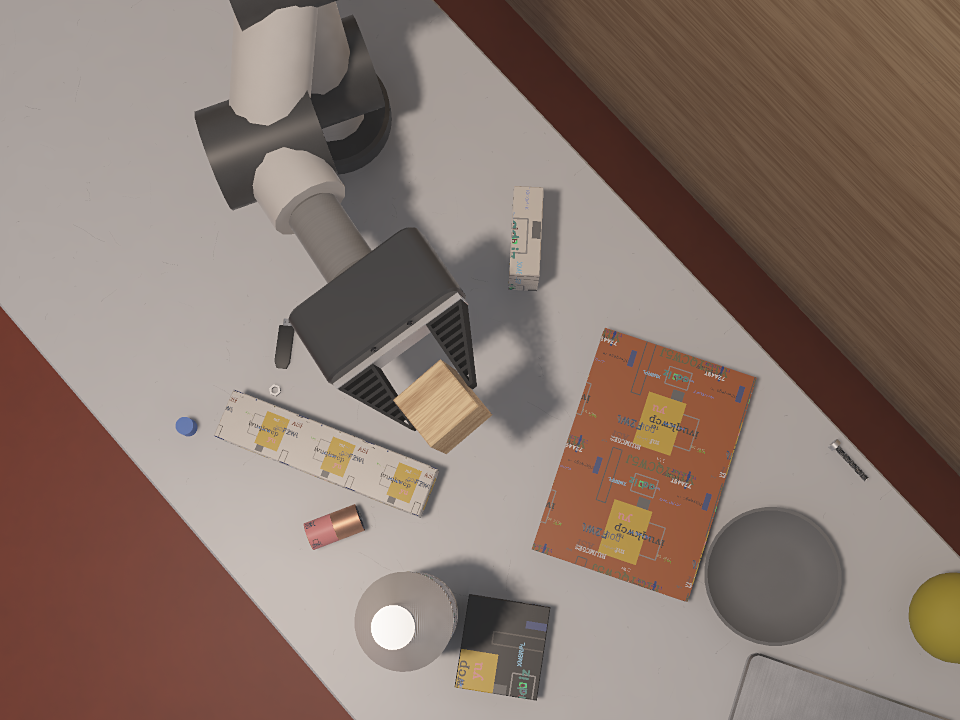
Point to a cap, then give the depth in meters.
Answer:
(186, 426), 1.218 meters

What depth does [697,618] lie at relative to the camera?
1206 mm

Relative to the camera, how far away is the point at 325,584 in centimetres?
121.3

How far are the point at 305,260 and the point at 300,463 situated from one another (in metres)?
0.200

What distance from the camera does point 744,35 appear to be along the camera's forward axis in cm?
142.9

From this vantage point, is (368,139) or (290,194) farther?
(368,139)

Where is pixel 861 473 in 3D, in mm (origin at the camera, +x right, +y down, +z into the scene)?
(350, 104, 1218)

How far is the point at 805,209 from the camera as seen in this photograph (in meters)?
1.637

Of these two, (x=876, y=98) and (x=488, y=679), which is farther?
(x=876, y=98)

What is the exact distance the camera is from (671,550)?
1.197 metres

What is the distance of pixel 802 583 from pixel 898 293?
52.1 cm

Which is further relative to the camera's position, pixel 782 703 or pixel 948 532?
pixel 948 532

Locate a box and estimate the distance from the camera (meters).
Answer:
[526, 238], 1.194 meters

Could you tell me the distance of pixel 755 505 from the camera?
1222 millimetres

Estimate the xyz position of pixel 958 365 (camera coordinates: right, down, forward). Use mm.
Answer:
(577, 7, 1600)

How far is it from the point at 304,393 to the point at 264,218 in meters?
0.174

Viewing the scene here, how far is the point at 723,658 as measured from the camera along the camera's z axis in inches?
47.25

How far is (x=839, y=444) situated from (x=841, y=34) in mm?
389

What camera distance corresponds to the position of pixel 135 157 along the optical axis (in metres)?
1.278
